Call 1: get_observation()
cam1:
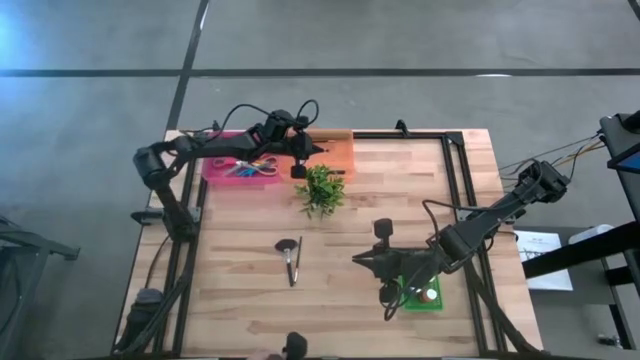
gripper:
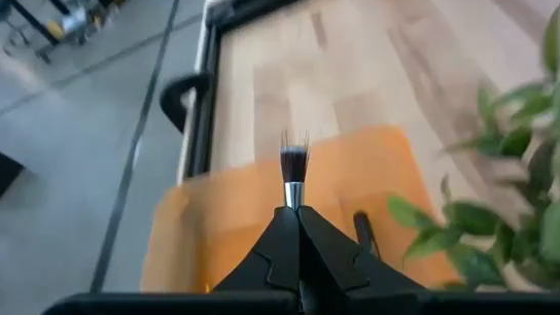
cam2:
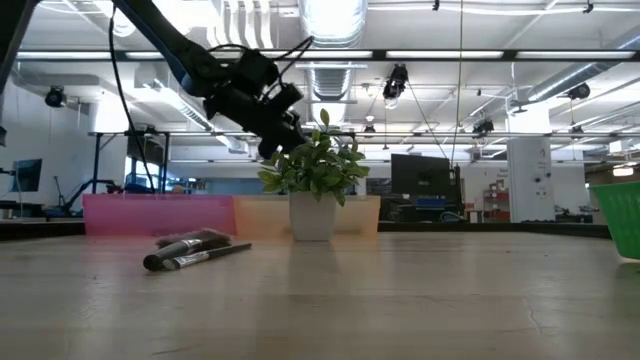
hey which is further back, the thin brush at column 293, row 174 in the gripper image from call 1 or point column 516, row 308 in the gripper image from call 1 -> the thin brush at column 293, row 174 in the gripper image from call 1
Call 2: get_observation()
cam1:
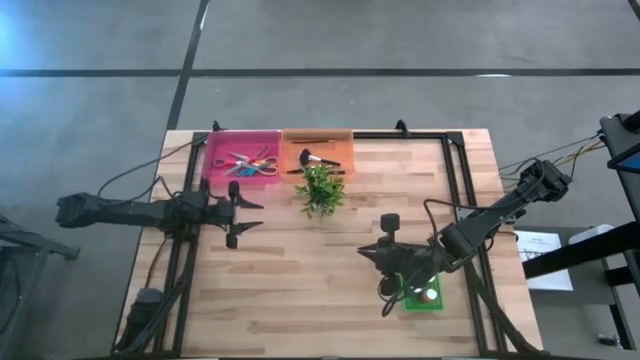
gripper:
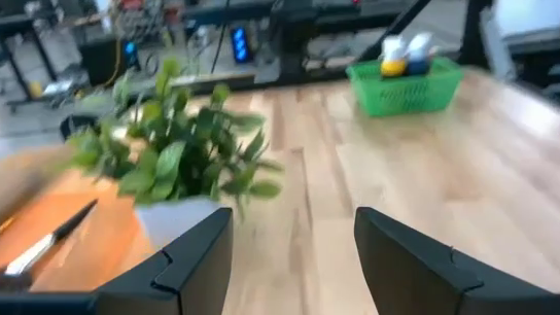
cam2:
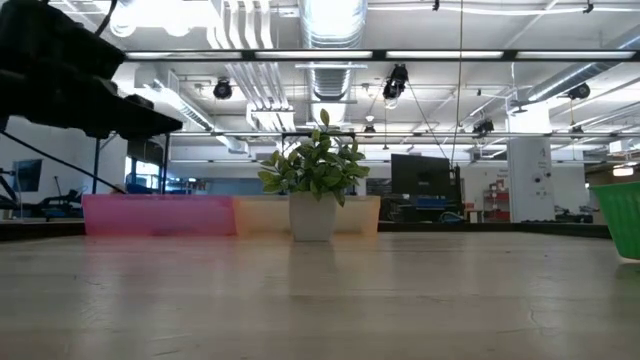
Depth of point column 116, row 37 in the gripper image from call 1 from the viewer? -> 315.2 cm
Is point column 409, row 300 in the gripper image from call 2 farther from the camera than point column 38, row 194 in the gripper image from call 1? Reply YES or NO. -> NO
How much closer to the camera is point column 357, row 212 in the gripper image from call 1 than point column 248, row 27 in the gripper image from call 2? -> 88.0 cm
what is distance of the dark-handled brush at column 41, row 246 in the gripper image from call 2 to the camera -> 31.8 cm
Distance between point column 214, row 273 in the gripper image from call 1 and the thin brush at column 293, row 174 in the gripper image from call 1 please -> 20.3 cm
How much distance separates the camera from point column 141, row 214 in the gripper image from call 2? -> 25.8 cm
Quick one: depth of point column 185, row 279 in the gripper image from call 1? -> 25.9 cm
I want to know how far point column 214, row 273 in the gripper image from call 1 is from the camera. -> 27.7 cm
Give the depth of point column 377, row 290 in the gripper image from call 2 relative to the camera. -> 9.1 cm
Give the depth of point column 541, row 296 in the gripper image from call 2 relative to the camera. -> 4.5 cm
